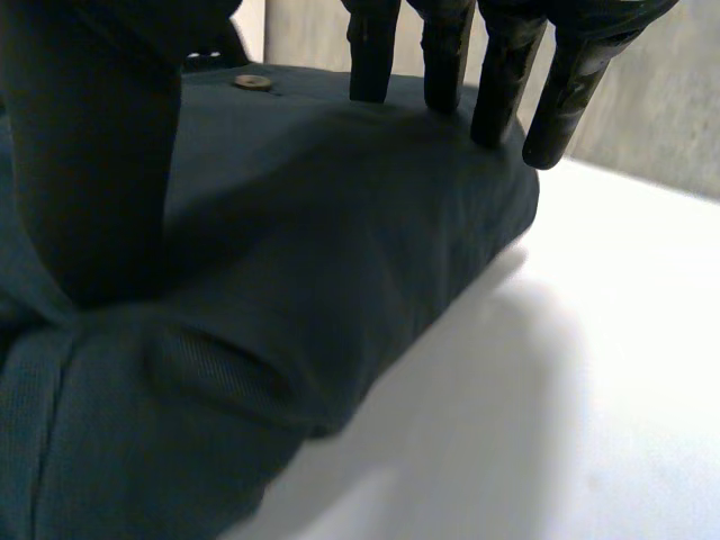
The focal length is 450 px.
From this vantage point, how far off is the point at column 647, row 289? Approximately 22.7 centimeters
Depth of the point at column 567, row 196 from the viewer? Approximately 35.6 centimeters
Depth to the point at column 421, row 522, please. Approximately 10.5 centimeters
